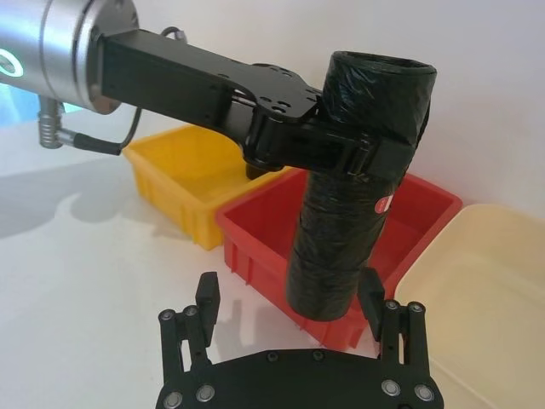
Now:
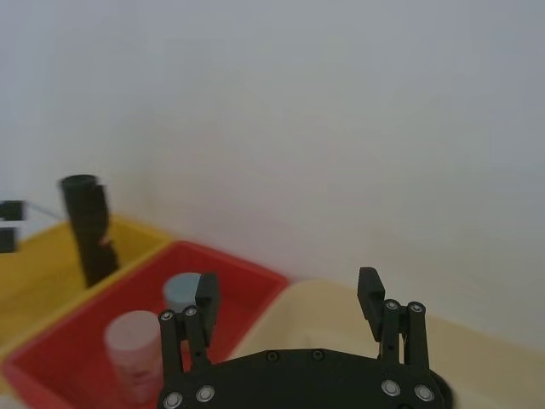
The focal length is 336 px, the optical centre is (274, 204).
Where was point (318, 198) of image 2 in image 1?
out of view
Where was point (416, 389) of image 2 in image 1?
on the gripper
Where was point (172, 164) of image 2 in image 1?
hidden
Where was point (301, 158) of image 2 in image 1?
out of view
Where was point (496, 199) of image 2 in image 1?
out of view
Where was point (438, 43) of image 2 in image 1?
out of view
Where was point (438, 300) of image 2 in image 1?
out of view
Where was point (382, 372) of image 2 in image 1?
on the gripper
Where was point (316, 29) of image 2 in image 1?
out of view
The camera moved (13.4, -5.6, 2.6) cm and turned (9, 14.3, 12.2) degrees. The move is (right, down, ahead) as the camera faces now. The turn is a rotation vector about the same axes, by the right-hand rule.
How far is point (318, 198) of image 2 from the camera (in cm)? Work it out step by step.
In image 1: out of view, so can't triangulate
Depth by eye ~ 37.5 cm
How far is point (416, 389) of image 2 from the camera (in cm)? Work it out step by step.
In image 1: it moves with the camera, so can't triangulate
Depth by eye ~ 9.6 cm
